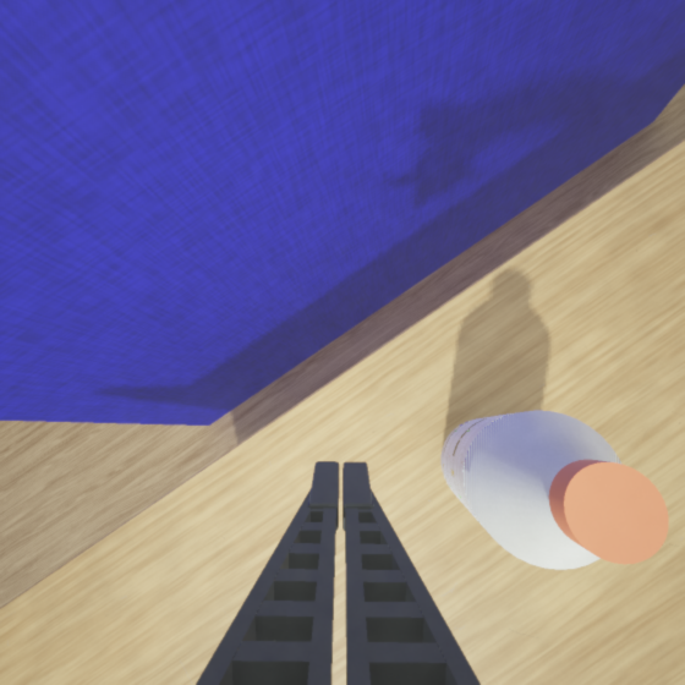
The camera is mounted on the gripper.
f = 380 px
| gripper-closest of the surface at (505, 652) and the bottle seen at (577, 494) | the bottle seen at (577, 494) |
| fingertip approach distance the surface at (32, 69) | 18.5 cm |
| left or right from the gripper to the surface at (659, 204) | right |
| gripper approach offset of the surface at (659, 204) | 22.0 cm |
| left or right from the gripper to the surface at (32, 69) | left |
